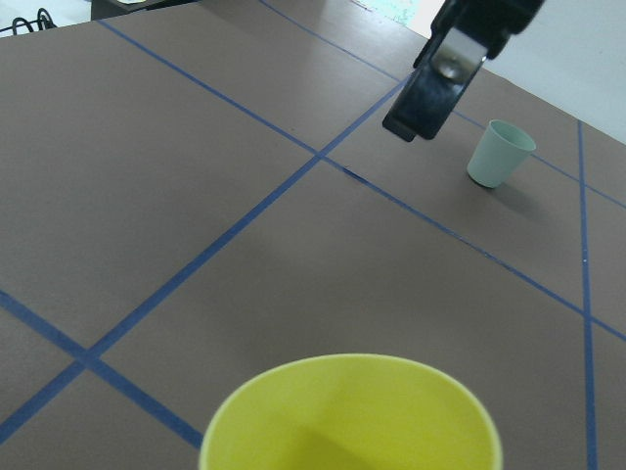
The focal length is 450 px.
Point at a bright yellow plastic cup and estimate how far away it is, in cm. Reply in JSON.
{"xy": [339, 411], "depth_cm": 18.8}
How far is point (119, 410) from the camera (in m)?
0.31
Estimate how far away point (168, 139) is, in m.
0.53
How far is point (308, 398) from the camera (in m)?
0.18
